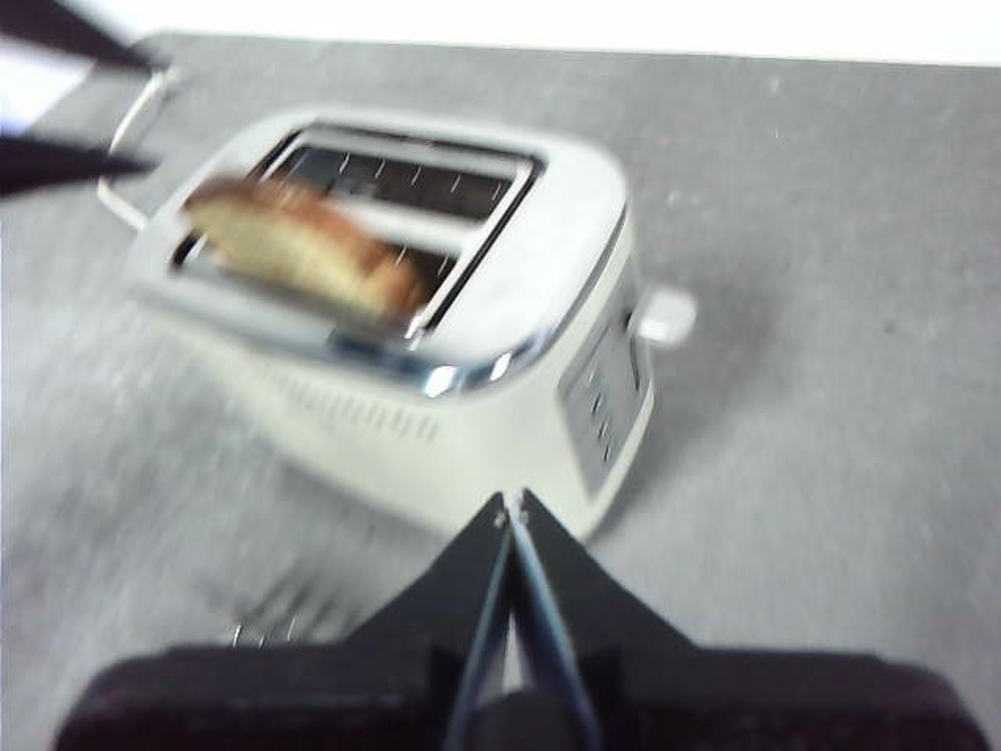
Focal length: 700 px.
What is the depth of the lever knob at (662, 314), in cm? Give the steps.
Physical size: about 2.6 cm
Edge pixels: (640, 304), (691, 328)
Size in pixels = sqrt((691 - 640)^2 + (328 - 304)^2) = 56 px
Depth = focal length * physical size / size in pixels = 700 * 2.6 / 56 = 32.5 cm
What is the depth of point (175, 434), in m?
0.524
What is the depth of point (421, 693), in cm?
5.4
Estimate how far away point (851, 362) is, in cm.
43.6
